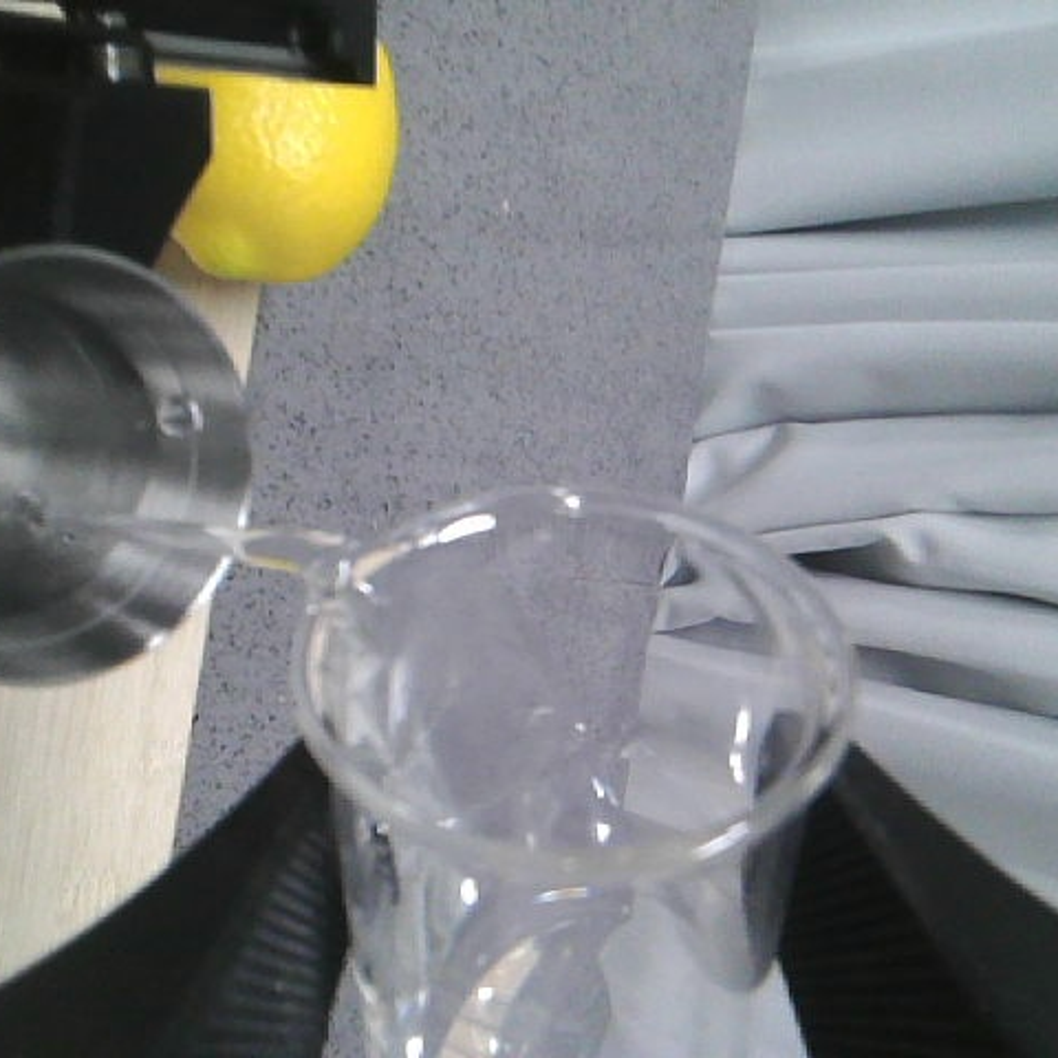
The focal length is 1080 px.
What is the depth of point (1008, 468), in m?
0.507
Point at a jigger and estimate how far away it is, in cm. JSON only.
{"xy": [51, 402], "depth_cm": 12.2}
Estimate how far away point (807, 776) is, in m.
0.100
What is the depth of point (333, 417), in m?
0.393
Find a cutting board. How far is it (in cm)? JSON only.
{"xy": [18, 805], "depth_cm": 29.2}
